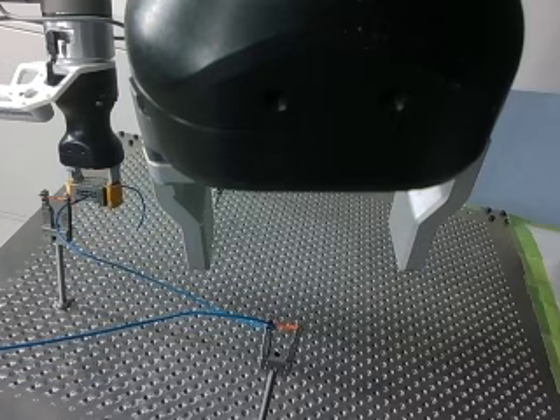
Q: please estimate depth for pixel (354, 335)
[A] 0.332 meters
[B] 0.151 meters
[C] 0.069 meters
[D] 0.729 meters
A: [D] 0.729 meters
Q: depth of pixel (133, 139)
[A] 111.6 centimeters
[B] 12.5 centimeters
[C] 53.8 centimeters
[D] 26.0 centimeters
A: [A] 111.6 centimeters
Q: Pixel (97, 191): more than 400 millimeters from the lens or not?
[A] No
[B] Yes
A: [B] Yes
